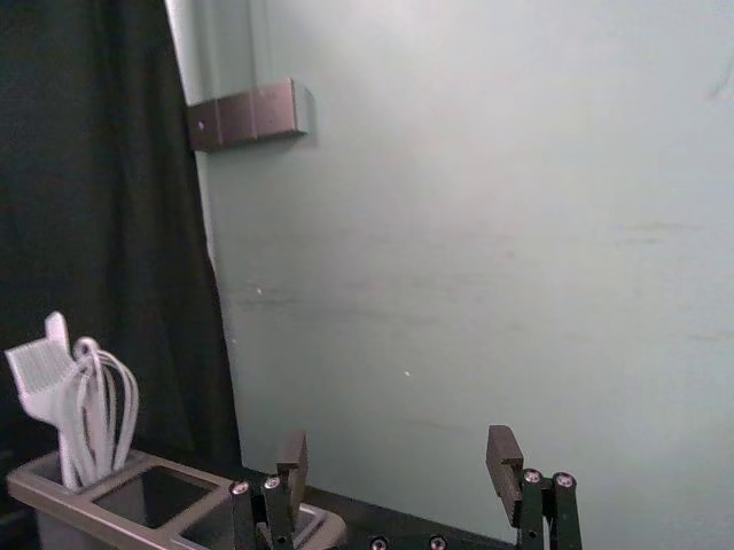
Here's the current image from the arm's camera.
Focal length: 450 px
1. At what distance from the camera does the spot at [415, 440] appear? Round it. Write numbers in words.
Thirty-one inches
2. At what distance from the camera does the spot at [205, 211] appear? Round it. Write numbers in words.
Thirty-seven inches
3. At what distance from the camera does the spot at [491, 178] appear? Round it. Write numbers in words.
Twenty-six inches
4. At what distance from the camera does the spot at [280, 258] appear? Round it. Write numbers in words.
Thirty-four inches
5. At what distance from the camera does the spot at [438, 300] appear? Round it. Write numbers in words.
Twenty-nine inches
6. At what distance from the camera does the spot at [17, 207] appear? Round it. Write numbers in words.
Twenty-nine inches
